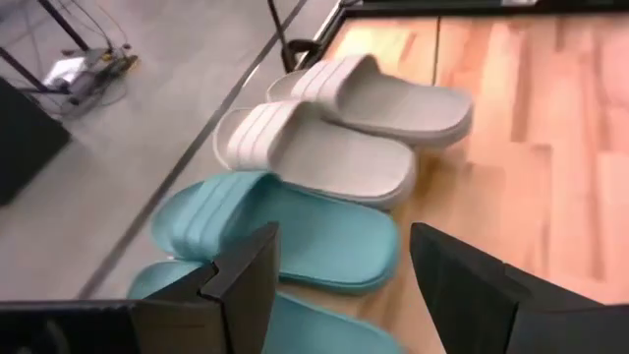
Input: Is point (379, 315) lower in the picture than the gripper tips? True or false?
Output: True.
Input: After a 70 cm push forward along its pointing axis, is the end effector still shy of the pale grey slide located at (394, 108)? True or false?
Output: False.
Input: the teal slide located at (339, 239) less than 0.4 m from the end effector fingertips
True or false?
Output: True.
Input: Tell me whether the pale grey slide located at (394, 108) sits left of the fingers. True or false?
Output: False.
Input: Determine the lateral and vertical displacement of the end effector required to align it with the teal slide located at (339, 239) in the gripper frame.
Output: 0.9 cm right, then 9.1 cm down.
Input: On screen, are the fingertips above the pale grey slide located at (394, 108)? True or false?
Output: False.
